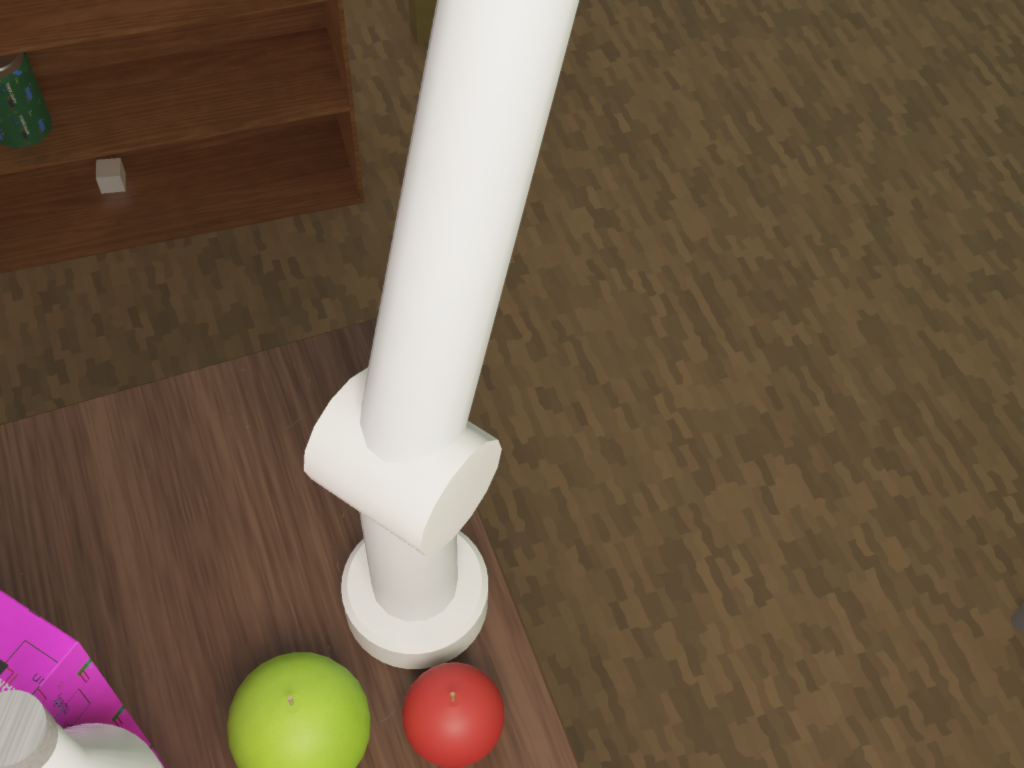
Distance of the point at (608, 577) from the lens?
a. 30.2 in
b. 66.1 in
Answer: b
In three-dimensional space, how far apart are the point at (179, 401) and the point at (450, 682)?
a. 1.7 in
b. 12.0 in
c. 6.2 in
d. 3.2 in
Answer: b
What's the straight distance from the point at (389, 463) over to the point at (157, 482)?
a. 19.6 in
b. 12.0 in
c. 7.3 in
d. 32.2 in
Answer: b
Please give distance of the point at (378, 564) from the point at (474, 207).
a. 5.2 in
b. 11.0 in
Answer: b
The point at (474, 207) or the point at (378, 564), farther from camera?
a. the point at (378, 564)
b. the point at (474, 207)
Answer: a
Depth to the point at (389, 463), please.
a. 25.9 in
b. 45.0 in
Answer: a
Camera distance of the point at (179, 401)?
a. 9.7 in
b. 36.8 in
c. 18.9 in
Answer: b
